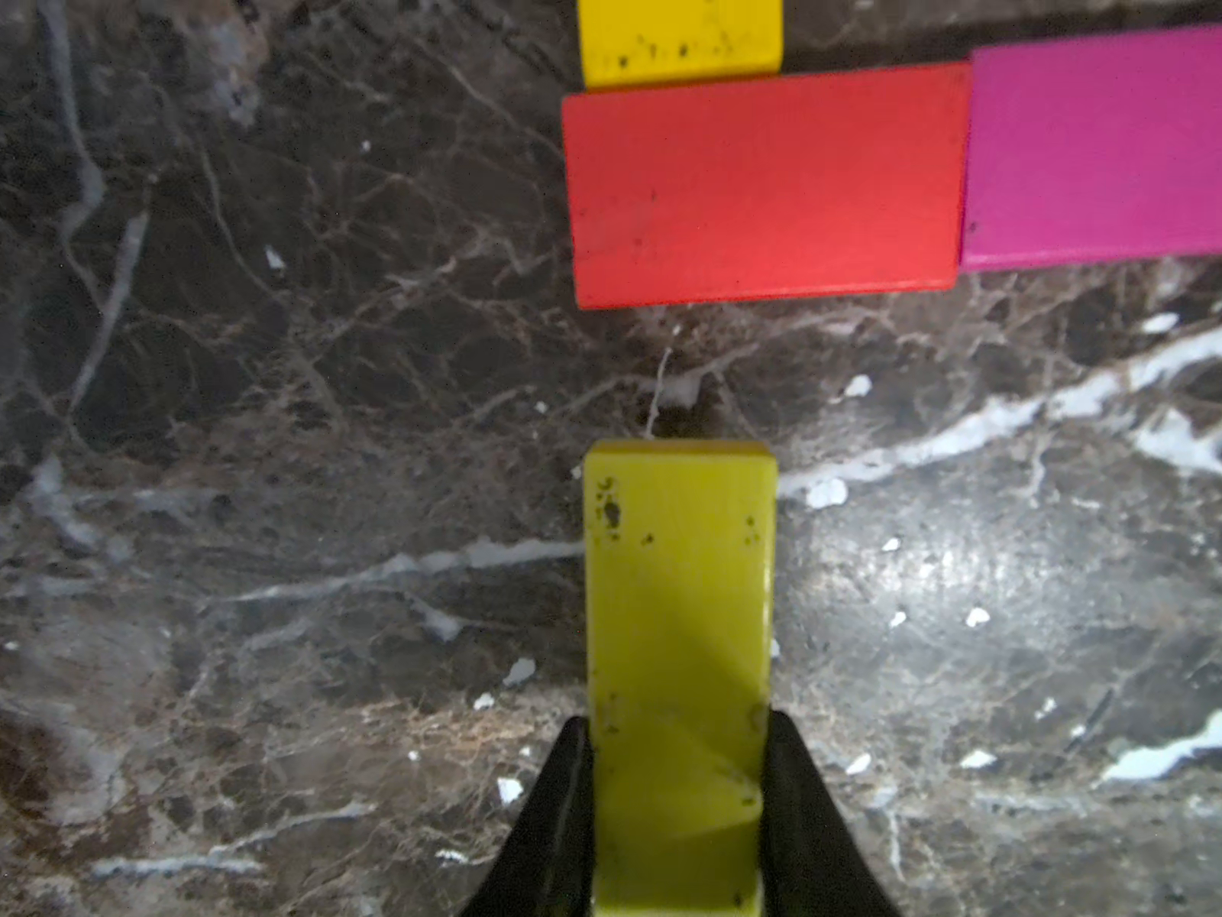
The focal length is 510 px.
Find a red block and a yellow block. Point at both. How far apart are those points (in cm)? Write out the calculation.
Red block: at (757, 189), depth ≈ 7.8 cm
Yellow block: at (680, 498), depth ≈ 7.5 cm
Difference across the image ≈ 4.5 cm
Depth difference = 7.8 − 7.5 = 0.3 cm
Straight-line distance = √(difference across the image² + depth difference²) = √(4.5² + 0.3²) = 4.5 cm
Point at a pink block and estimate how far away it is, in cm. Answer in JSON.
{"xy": [1190, 141], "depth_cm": 7.5}
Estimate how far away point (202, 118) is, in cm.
9.4
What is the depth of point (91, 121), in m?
0.095
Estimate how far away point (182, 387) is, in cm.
10.5
